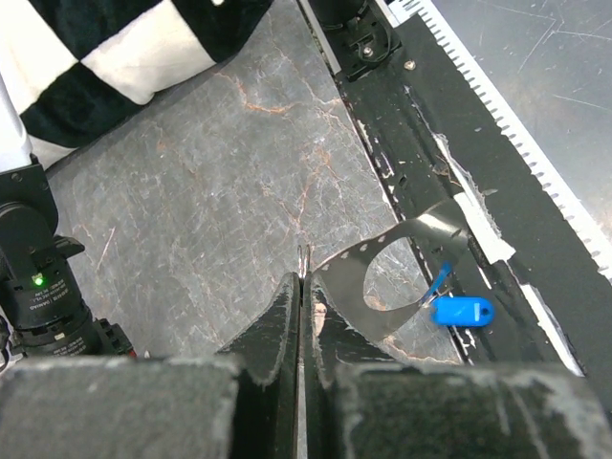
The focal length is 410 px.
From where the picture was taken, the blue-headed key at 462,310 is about 317 mm away.
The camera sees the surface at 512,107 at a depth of 366 mm.
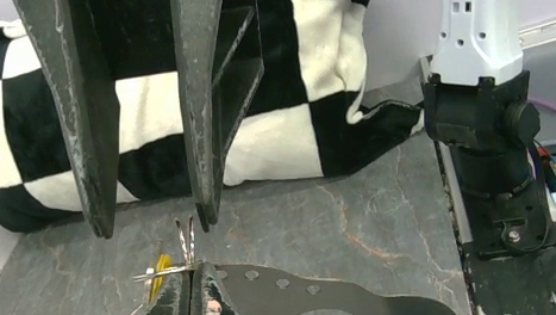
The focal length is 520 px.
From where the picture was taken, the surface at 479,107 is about 486 mm away.
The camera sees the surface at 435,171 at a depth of 647 mm.
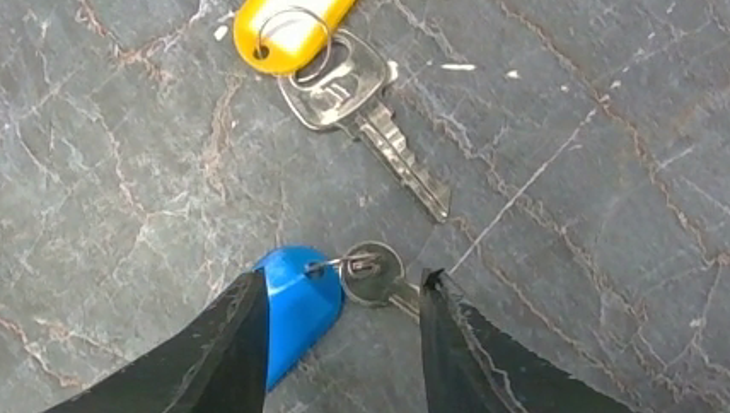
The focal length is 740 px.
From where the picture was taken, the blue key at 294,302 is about 164 mm away.
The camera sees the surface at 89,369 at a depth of 170 mm.
